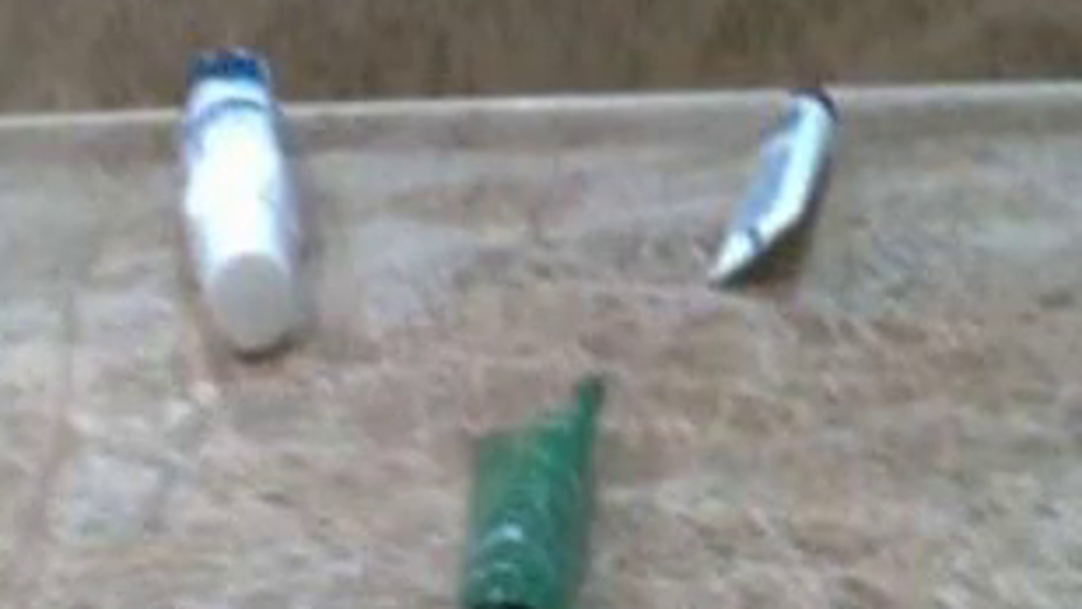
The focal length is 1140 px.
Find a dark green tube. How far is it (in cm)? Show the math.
Location: (533, 470)
Edges: (463, 575), (575, 588)
Size in the image = √((575 - 463)² + (588 - 575)²) = 113 px
True size ≈ 2.3 cm
Depth = focal length · true size / size in the image = 1140 · 2.3 / 113 = 23.2 cm
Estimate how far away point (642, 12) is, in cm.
49.3
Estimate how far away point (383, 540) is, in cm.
27.6
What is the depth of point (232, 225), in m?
0.35
